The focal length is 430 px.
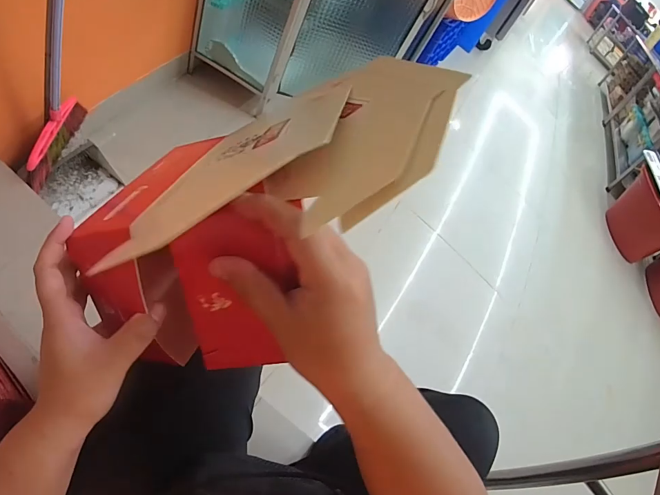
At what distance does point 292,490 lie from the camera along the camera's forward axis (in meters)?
0.354

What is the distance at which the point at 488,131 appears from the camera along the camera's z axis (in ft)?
16.978

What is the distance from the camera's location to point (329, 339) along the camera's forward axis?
8.69 inches

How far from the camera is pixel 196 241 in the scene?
8.90 inches

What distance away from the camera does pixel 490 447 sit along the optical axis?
485 mm

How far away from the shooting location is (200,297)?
245 millimetres

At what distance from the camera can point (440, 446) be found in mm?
271
